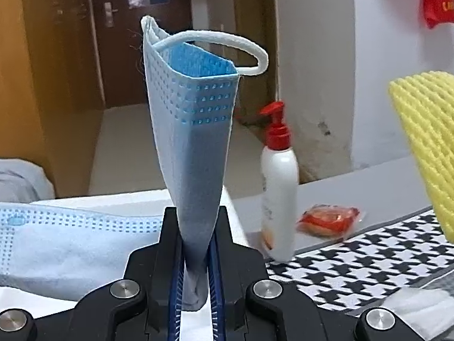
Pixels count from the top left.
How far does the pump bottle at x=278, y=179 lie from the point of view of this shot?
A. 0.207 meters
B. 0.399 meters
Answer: B
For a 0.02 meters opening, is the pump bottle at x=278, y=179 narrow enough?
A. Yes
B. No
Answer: B
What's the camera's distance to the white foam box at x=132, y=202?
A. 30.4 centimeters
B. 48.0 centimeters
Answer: A
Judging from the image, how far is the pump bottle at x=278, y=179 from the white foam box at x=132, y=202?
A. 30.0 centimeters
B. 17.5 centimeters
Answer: B
